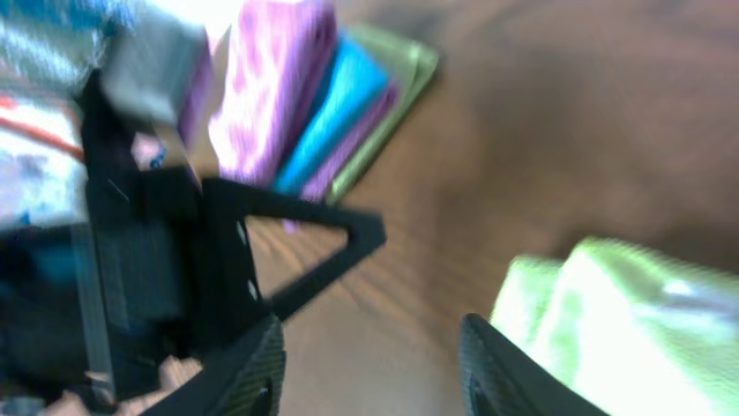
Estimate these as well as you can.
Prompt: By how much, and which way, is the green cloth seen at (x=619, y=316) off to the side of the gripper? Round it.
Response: 4 in right.

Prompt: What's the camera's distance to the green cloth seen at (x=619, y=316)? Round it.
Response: Approximately 6 in.

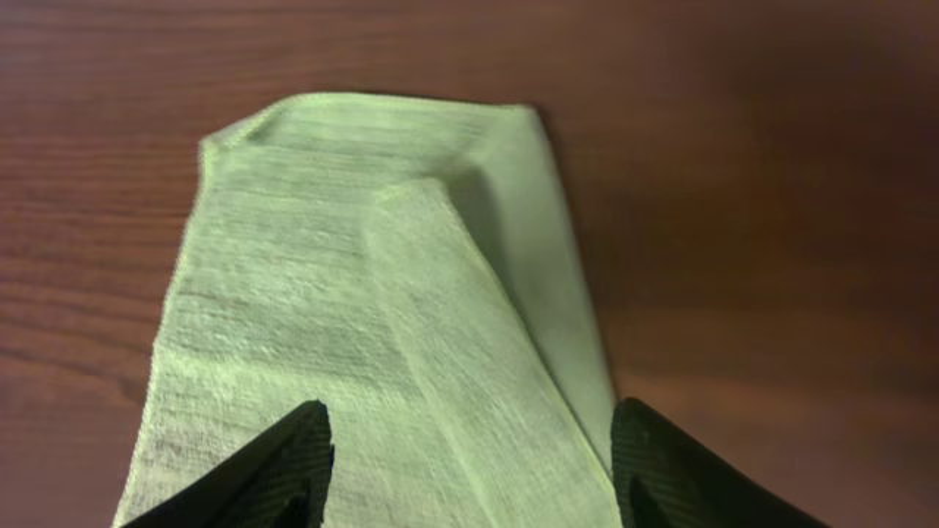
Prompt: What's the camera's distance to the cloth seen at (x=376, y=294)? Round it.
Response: Approximately 8 in.

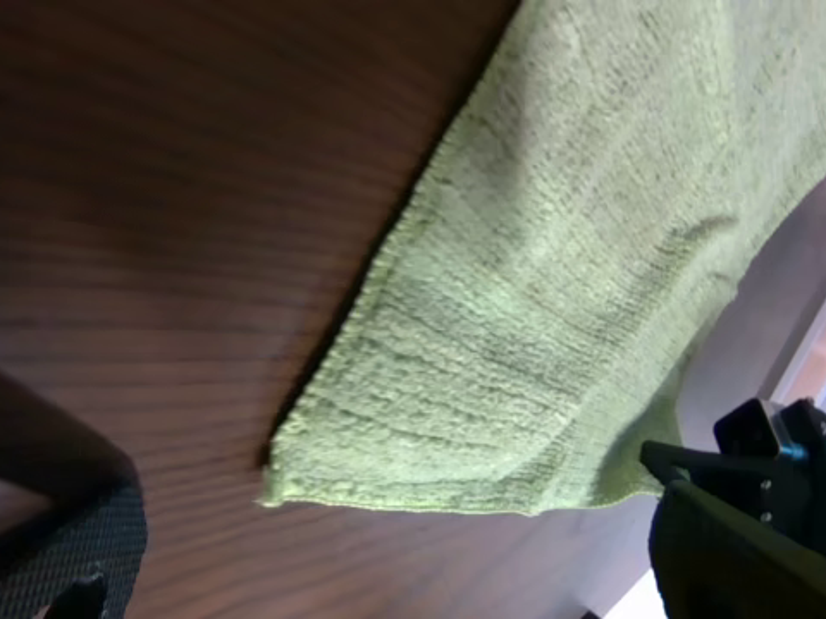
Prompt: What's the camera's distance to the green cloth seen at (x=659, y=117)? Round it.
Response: Approximately 7 in.

